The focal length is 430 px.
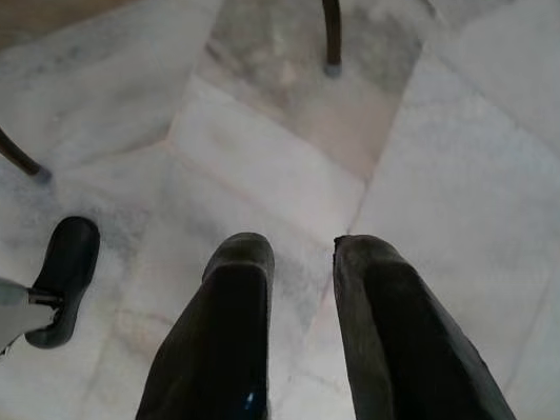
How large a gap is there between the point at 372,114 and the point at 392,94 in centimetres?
4.6

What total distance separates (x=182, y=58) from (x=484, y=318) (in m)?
0.628

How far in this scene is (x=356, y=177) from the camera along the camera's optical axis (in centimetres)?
66.7

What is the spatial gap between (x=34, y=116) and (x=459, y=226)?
67.7cm

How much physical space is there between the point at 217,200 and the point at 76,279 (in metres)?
0.231

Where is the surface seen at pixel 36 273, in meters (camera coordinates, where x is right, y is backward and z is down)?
(-0.369, -0.643, 0.096)

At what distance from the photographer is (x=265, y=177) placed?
2.165ft

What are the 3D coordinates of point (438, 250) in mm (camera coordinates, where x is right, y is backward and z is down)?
(252, -672, 64)

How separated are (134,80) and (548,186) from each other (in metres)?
0.678

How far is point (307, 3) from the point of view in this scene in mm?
668

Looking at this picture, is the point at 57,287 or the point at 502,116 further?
the point at 502,116

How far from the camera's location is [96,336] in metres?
0.644

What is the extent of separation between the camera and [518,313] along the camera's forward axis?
0.678m

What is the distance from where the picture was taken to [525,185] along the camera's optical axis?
68.2cm

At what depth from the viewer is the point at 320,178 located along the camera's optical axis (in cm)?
66.4

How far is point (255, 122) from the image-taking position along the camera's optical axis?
0.662 meters

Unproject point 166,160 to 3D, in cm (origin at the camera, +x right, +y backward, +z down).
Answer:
(-17.4, -65.4, -7.5)

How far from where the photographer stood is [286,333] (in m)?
0.654

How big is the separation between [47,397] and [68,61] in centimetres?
51.0
